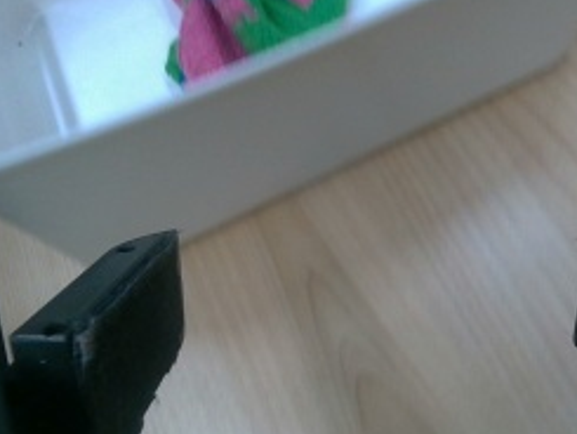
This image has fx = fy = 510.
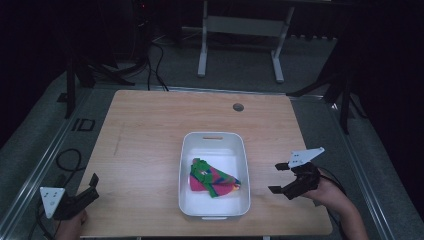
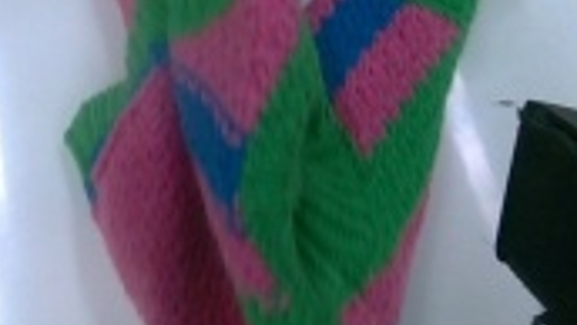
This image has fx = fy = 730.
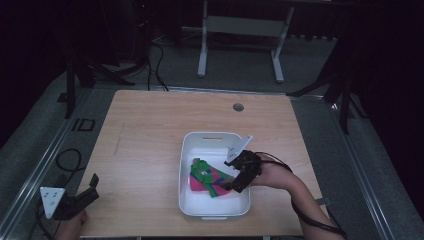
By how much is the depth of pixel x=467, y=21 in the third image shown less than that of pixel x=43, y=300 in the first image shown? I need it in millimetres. 34
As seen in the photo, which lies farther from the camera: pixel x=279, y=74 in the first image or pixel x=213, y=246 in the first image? pixel x=213, y=246 in the first image
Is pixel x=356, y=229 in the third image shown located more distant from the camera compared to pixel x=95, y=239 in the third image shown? no
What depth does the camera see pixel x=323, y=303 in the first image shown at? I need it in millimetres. 206
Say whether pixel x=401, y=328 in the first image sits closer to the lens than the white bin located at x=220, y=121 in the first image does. no
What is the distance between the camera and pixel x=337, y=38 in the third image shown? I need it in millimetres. 177
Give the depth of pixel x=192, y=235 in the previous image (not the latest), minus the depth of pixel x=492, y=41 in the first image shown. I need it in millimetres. -32
